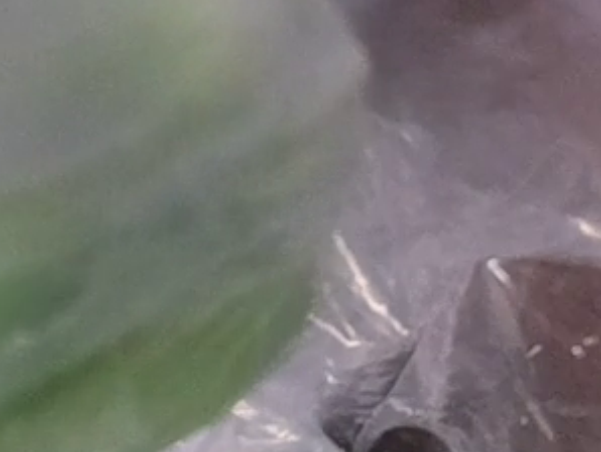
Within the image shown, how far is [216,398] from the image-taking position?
100 mm

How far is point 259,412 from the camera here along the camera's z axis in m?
0.098

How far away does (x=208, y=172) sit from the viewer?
3.49 inches

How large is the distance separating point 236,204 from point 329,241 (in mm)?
13

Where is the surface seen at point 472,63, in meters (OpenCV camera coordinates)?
(0.021, -0.019, 0.078)

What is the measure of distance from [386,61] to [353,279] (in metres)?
0.029

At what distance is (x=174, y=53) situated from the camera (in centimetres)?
8.6

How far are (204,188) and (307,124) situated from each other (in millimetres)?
16

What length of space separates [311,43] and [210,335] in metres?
0.043

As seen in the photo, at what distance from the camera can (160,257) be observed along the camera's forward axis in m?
0.093

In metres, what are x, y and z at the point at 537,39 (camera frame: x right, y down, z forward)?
(0.028, -0.021, 0.076)

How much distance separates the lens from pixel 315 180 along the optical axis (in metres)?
0.088

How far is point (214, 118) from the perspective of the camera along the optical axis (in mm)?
87

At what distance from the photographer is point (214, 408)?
10.0 cm

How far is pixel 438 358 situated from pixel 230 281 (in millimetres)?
30

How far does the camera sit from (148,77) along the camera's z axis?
0.087m

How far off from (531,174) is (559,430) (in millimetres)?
37

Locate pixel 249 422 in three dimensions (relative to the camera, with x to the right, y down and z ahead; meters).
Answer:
(-0.007, 0.029, 0.099)
